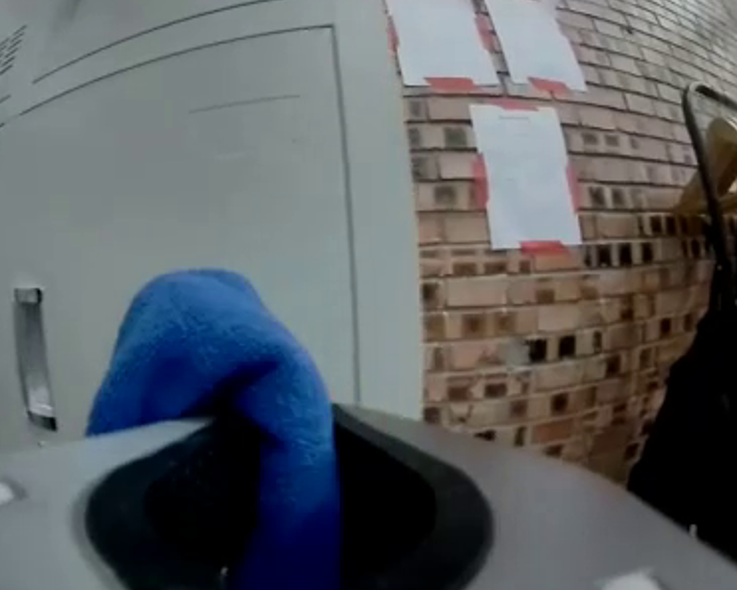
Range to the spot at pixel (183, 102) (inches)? 5.1 inches
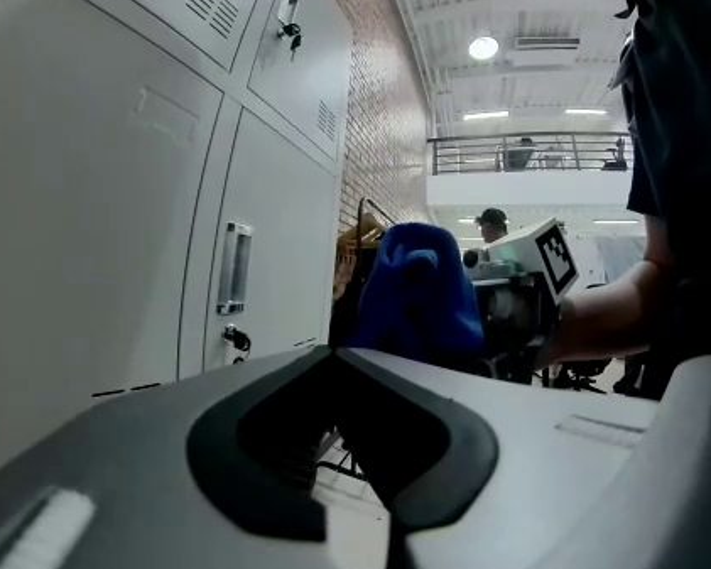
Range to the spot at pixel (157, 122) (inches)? 6.1 inches
